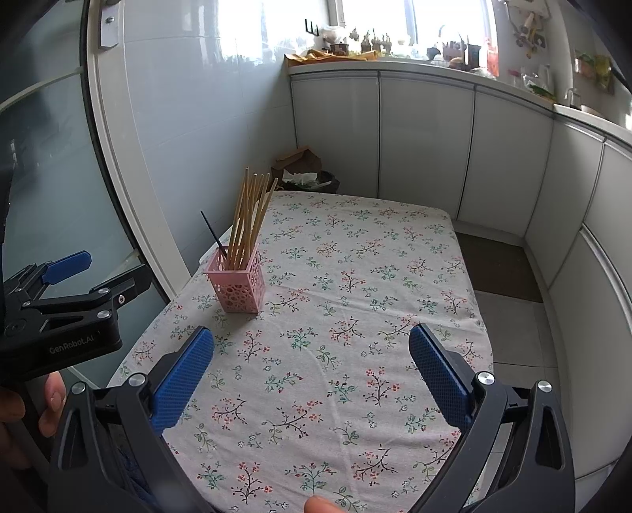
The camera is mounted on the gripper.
Of point [368, 433] and point [390, 108], the one in front from the camera's view is point [368, 433].
Measured point to point, point [478, 201] and point [368, 433] are 106.7 cm apart.
Relative to the camera, point [292, 318] sits at a depth of 40.5 cm.
Point [478, 201] lies at roughly 89.5 cm from the camera.
As for point [349, 359] and point [158, 305], the farther away is point [158, 305].
The estimated distance from point [349, 359] to point [158, 305] is 40.9 cm.
Measured from the camera, point [350, 124] is 92.7 cm away.
